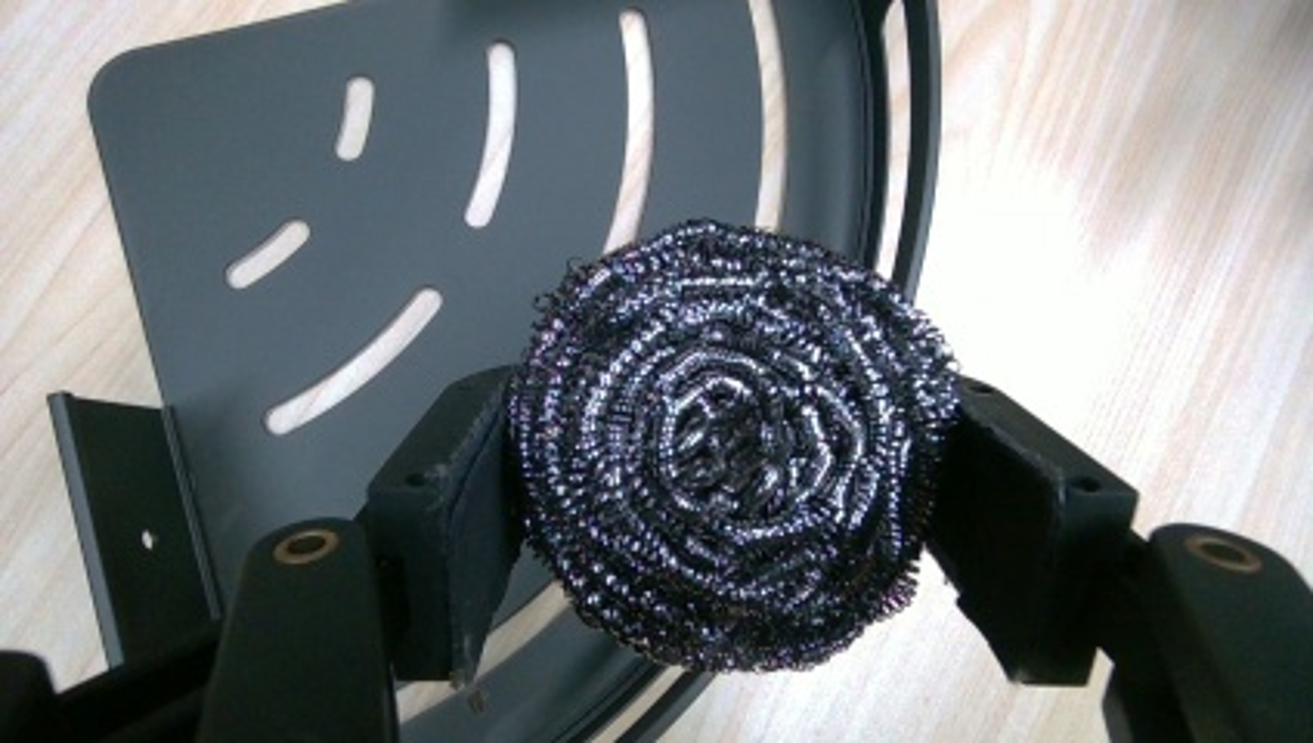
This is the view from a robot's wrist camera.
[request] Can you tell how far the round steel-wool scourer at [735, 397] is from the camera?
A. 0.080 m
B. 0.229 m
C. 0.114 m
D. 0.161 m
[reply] A
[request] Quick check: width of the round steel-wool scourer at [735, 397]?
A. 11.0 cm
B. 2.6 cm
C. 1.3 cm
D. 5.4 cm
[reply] D
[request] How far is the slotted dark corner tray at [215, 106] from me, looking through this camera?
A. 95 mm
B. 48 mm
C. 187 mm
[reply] C
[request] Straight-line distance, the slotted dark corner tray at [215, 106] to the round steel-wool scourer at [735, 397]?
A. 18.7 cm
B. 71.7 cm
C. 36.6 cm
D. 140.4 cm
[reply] A
